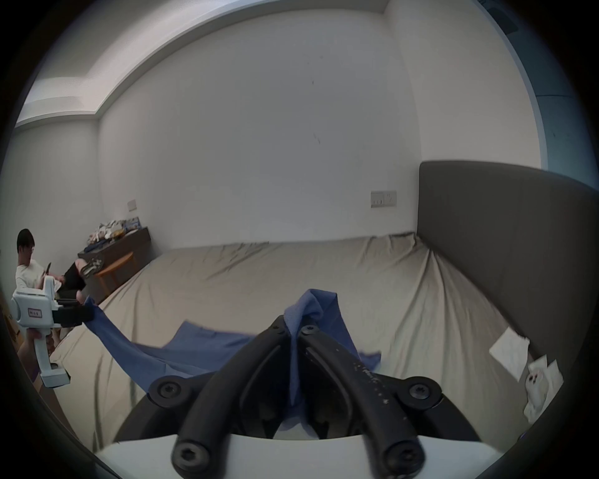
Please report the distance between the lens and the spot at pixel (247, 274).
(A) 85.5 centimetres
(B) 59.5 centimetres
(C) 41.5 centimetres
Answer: (A)
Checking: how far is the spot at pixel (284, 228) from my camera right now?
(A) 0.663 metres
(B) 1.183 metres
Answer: (B)
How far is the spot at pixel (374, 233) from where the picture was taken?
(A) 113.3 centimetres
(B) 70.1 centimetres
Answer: (A)
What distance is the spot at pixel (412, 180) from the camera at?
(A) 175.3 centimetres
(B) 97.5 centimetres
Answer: (B)
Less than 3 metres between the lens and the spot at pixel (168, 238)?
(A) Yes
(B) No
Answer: (A)
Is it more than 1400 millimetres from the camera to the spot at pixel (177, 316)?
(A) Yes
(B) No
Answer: (B)
